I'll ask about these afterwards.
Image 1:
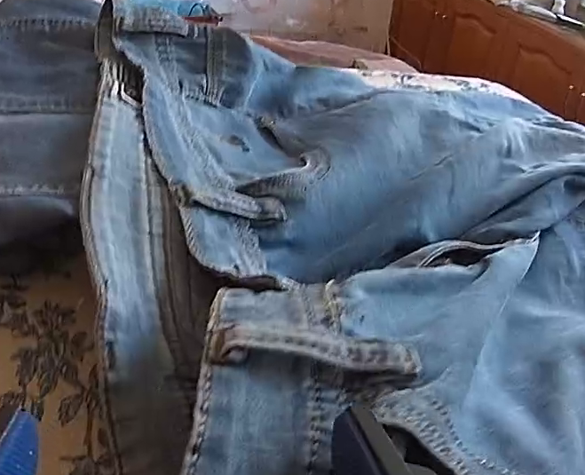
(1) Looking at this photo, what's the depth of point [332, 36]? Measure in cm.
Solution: Approx. 228.7 centimetres
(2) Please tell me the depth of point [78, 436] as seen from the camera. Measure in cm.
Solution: Approx. 18.2 centimetres
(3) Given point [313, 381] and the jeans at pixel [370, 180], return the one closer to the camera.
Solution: Point [313, 381]
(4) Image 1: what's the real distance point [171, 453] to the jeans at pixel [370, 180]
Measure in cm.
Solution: Approx. 20.3 centimetres
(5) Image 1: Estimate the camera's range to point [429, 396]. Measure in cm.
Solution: Approx. 17.9 centimetres
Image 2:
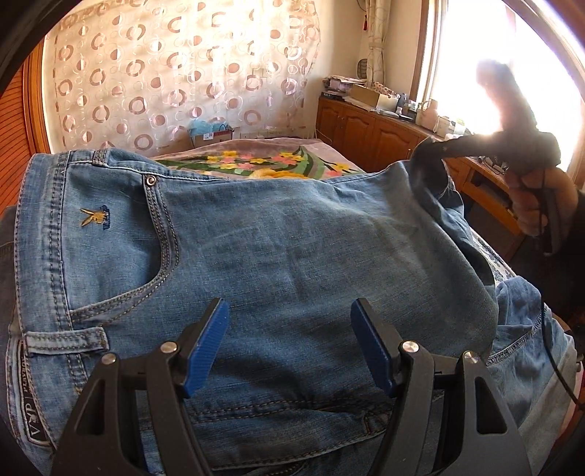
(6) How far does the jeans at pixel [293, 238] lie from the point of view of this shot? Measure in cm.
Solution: Approx. 16.7 centimetres
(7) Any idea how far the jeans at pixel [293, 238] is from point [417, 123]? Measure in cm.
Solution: Approx. 170.9 centimetres
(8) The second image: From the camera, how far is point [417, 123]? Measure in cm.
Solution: Approx. 129.6 centimetres
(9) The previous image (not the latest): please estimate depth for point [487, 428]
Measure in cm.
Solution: Approx. 17.9 centimetres
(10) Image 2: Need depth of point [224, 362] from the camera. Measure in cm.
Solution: Approx. 10.7 centimetres
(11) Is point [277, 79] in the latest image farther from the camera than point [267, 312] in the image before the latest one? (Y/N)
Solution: Y
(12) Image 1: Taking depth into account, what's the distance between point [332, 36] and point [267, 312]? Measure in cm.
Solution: Approx. 231.0 centimetres
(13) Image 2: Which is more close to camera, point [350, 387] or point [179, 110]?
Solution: Point [350, 387]
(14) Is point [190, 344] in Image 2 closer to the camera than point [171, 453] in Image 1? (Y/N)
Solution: Y
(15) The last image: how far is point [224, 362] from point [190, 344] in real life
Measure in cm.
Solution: Approx. 4.3 centimetres
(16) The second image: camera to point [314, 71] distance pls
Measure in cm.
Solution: Approx. 156.8 centimetres
